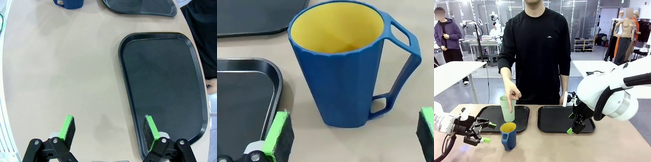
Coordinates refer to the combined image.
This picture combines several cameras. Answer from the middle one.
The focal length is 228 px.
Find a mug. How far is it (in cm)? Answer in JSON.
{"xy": [343, 68], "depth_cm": 16.1}
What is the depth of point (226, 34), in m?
0.364
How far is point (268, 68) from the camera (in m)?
0.295
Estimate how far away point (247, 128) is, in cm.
23.2
